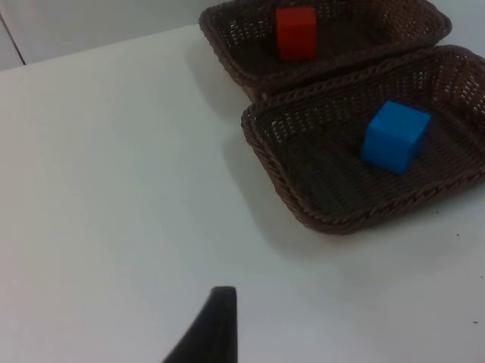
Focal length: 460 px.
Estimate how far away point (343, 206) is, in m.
0.478
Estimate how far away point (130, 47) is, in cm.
71.2
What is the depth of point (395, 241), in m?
0.462
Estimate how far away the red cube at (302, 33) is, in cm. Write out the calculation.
Real size: about 5.0 cm
Opposite edges: (277, 34), (316, 33)
Size in pixels = sqrt((316 - 277)^2 + (34 - 33)^2) = 39 px
Depth = focal length * real size / size in pixels = 460 * 5.0 / 39 = 59.0 cm
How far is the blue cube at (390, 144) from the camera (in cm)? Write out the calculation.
Real size: about 6.8 cm
Opposite edges: (382, 167), (405, 107)
Size in pixels = sqrt((405 - 382)^2 + (167 - 107)^2) = 64 px
Depth = focal length * real size / size in pixels = 460 * 6.8 / 64 = 48.9 cm
